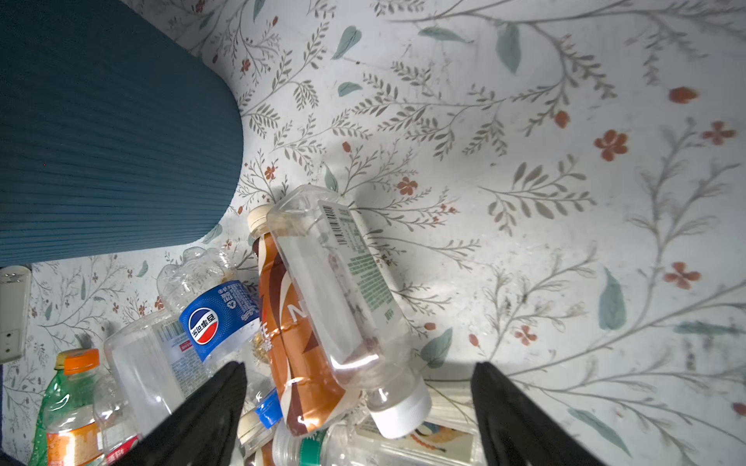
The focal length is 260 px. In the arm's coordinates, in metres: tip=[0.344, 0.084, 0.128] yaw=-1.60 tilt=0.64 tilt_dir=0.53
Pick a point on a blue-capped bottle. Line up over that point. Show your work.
Blue-capped bottle: pixel (218, 340)
Where the gripper would land: (413, 306)
Offset right in the picture ≈ -0.146 m
Offset up in the picture ≈ -0.025 m
Picture right, in the arm's axes = (cos(yaw), sin(yaw)) = (cos(-1.60), sin(-1.60)) = (-0.029, -1.000)
Picture up, in the arm's axes = (-sin(yaw), cos(yaw)) = (1.000, -0.029)
Move = offset right × picture right + offset up × picture up = -0.146 × (-0.029, -1.000) + (-0.025) × (1.000, -0.029) = (-0.021, 0.147) m
New position = tip + move = (0.344, 0.084) + (-0.021, 0.147) = (0.323, 0.231) m
Length of the move = √((-0.021)² + 0.147²) = 0.148 m
Already lined up (within 0.02 m)? 0.148 ≥ 0.02, so no
